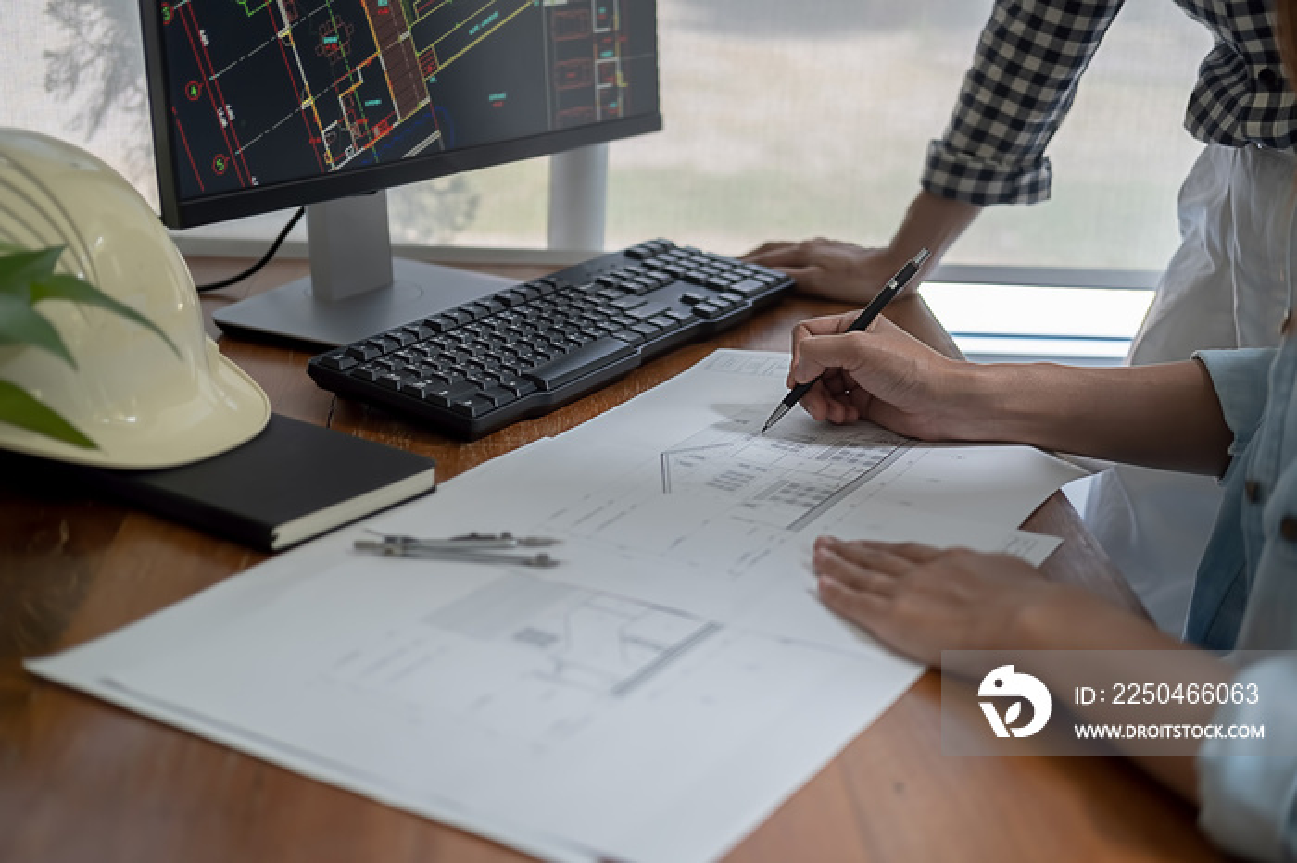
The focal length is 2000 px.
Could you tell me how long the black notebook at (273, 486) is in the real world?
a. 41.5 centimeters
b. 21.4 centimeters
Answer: b
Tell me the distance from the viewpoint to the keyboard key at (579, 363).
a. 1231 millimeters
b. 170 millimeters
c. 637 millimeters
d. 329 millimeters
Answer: a
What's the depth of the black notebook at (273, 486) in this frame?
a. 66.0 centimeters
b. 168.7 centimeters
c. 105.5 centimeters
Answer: c
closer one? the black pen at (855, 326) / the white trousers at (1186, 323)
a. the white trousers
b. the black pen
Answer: b
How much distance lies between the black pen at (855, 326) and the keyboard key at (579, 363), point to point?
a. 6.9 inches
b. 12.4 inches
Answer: a
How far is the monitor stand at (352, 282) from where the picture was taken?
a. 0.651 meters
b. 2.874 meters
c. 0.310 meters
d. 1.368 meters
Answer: d
